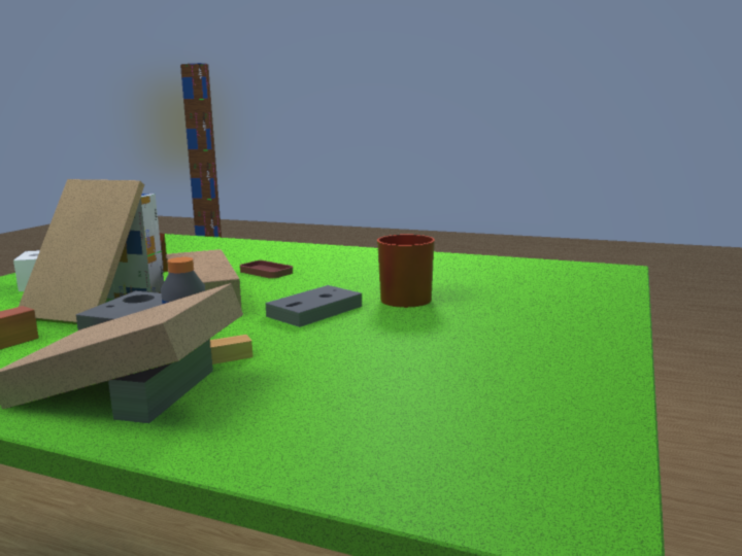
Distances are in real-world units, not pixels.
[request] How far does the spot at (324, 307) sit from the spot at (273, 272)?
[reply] 0.256 meters.
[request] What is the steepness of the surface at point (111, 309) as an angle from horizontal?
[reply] 1 degree.
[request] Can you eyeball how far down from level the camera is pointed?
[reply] 15 degrees.
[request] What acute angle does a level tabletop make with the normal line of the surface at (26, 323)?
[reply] 0 degrees.
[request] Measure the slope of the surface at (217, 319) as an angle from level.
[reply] 71 degrees.
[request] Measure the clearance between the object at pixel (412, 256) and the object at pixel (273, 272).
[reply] 0.223 meters.
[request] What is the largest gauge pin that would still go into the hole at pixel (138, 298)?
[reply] 0.040 meters.
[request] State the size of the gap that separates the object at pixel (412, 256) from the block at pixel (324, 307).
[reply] 0.034 meters.
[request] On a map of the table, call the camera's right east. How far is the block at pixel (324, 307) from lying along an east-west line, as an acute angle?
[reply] 48 degrees.
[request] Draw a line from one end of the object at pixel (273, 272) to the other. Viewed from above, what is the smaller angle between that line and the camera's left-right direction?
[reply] 39 degrees.
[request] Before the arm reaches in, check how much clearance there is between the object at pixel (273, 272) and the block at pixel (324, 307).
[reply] 0.162 meters.
